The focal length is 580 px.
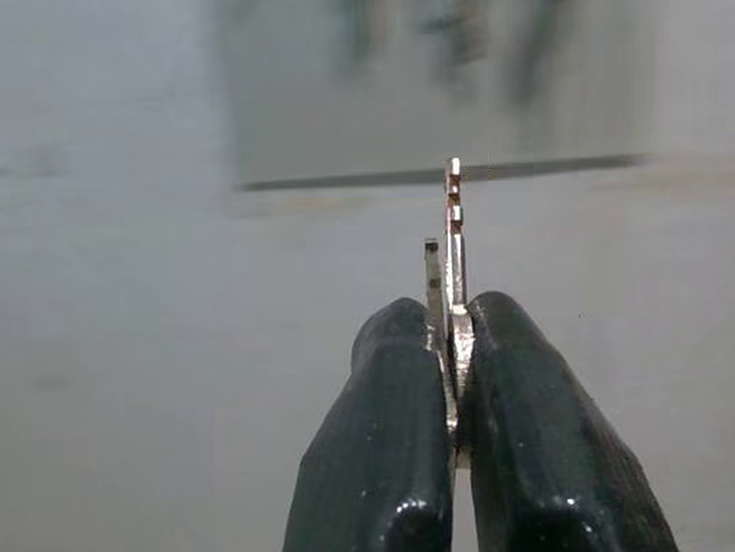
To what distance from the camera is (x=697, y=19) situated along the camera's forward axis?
363 millimetres

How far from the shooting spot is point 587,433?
0.206 ft

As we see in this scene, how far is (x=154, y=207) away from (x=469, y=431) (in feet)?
1.313

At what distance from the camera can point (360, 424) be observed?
0.214ft

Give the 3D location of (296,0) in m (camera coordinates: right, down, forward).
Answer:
(-0.045, -0.175, 0.371)

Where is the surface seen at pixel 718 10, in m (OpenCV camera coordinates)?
(0.227, -0.171, 0.361)

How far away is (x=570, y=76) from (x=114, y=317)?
1.267ft

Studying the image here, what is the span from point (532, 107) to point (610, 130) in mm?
58

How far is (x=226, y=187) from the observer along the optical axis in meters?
0.421

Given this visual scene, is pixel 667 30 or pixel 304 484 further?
pixel 667 30

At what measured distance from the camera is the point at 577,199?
0.407 metres

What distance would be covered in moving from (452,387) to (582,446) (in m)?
0.022

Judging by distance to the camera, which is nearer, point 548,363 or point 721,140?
point 548,363

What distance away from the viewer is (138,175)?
0.424 m

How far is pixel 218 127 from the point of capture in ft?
1.331

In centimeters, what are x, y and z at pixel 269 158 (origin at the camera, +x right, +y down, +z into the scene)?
(-6.8, -8.3, 41.0)

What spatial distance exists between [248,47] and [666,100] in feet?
0.927

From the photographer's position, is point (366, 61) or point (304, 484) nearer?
point (304, 484)

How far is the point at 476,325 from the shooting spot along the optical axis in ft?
0.277

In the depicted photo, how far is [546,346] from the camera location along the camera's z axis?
0.255ft

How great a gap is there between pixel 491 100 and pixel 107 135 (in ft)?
0.881
